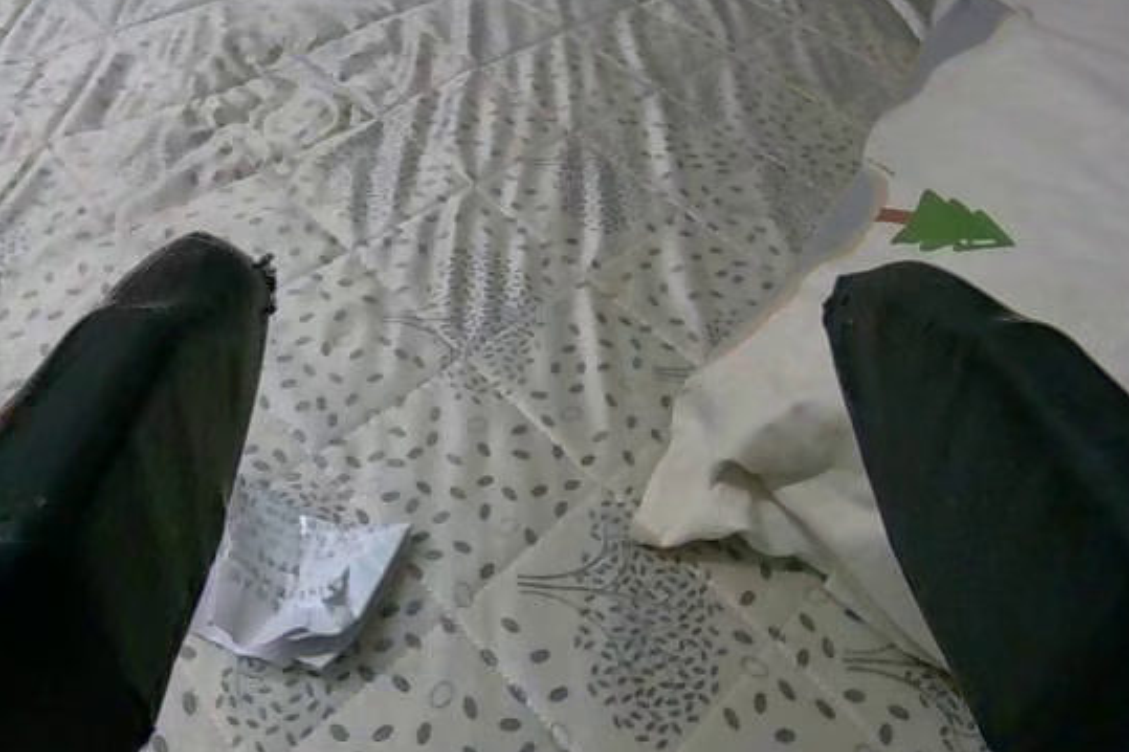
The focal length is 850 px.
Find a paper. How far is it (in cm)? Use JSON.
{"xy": [296, 581], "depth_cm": 36.4}
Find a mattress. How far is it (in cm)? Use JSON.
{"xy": [528, 45], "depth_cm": 67.9}
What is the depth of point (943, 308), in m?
0.08
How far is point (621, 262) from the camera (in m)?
0.53
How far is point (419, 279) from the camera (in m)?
0.50
